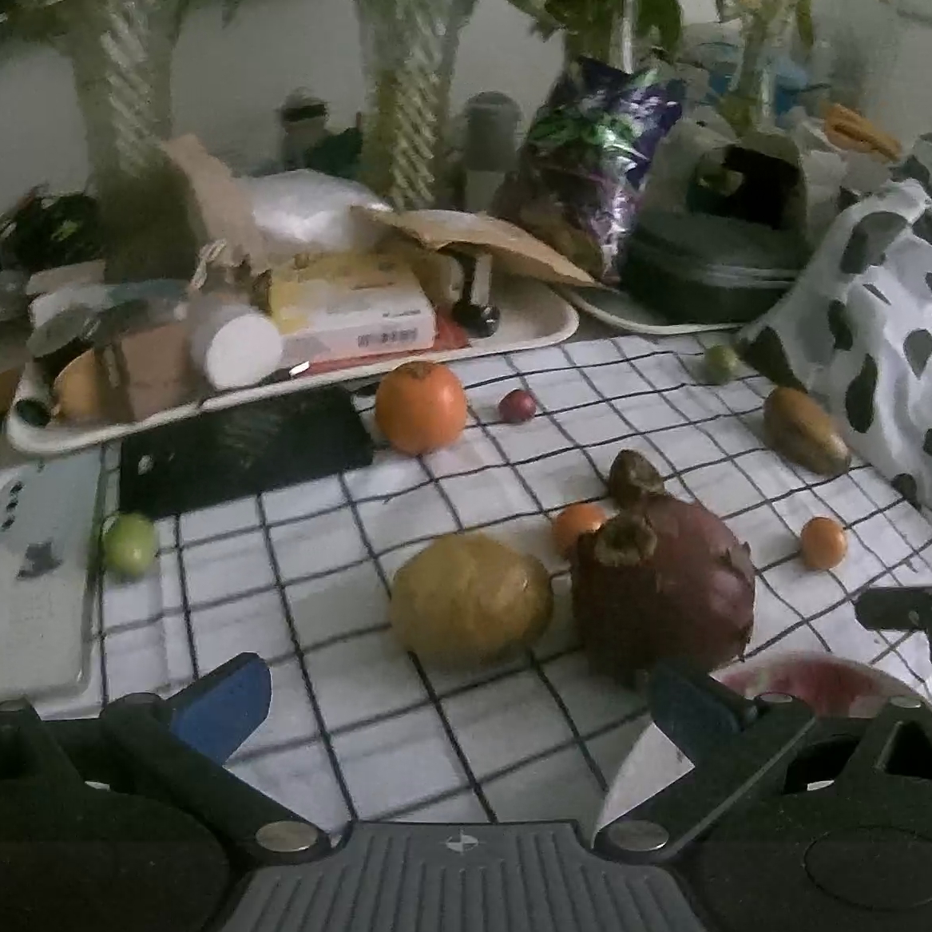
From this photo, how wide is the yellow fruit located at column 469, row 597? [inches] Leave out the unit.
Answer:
2.5
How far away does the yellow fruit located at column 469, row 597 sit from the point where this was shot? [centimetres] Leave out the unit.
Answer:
21.3
